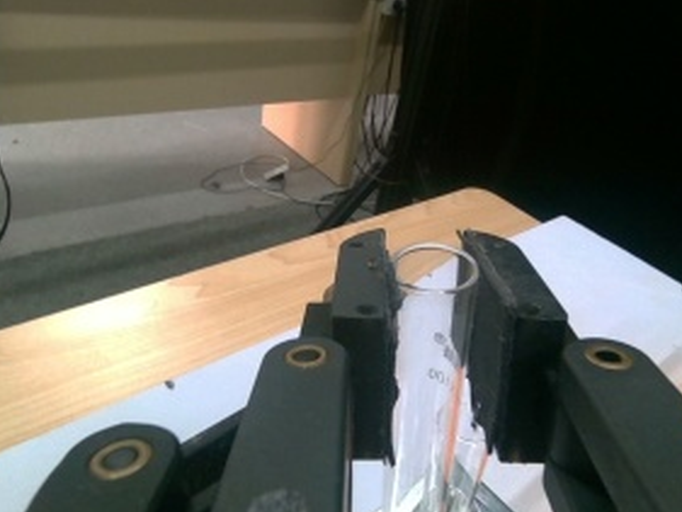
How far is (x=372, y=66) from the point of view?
1.691m

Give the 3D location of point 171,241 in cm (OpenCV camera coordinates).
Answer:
(-48.7, -4.1, 155.3)

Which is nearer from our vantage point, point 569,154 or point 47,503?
point 47,503

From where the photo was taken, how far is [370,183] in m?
1.516

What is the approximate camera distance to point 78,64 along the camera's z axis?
1.274 meters

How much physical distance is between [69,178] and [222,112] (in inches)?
32.45

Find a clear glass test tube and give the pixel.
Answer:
[423,367]

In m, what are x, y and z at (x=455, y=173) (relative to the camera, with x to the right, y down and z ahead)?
(0.316, -0.227, 1.443)

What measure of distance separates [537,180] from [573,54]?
28.8 cm

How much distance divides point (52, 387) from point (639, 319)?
0.393m

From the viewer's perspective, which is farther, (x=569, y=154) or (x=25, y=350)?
(x=569, y=154)

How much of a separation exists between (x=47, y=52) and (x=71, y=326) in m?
1.137

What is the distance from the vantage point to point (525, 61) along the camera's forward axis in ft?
4.004

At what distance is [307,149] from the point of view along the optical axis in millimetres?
2020

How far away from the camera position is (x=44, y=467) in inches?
9.20

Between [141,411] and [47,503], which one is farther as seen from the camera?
[141,411]

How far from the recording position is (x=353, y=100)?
173.9cm

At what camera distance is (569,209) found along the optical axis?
119.7 centimetres
